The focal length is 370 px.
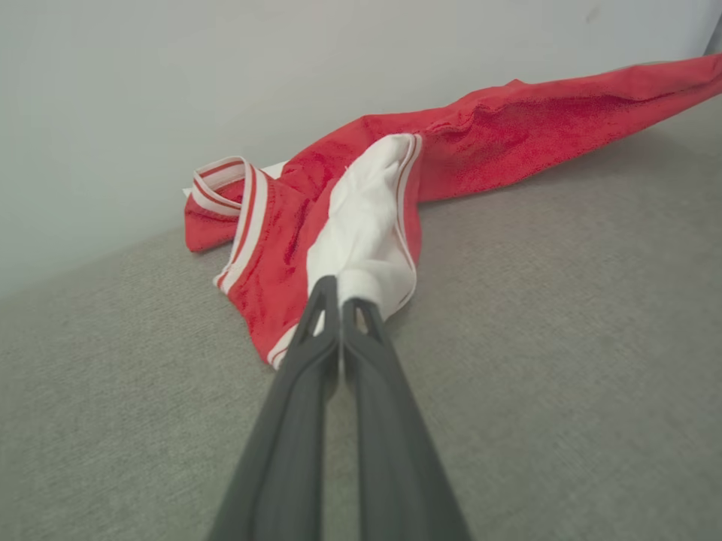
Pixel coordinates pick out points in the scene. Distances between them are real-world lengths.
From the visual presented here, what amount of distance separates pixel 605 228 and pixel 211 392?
0.863 ft

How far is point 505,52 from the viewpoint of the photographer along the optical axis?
1.814ft

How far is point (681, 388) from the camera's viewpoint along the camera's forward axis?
0.543ft

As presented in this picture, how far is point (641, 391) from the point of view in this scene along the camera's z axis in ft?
0.546

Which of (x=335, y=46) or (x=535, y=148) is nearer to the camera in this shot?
(x=535, y=148)

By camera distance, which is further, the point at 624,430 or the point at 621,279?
the point at 621,279

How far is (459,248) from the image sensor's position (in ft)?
0.800

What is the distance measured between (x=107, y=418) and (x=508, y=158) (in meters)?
0.310

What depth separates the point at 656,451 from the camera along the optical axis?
15.0 cm

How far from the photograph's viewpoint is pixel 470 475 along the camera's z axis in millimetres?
151

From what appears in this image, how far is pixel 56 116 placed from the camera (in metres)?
0.351

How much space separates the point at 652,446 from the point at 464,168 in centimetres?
20.5

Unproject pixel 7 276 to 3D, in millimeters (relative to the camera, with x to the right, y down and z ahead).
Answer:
(-420, 8, 416)

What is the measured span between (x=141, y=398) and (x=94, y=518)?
56mm

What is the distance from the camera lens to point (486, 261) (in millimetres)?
233

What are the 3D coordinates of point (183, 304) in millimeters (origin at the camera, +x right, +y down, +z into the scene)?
(-117, 23, 241)

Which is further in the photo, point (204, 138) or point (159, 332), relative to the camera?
point (204, 138)

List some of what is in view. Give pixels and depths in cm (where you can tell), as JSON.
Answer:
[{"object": "white sleeve", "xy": [367, 225]}, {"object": "pale wall", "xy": [67, 91], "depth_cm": 34.3}]
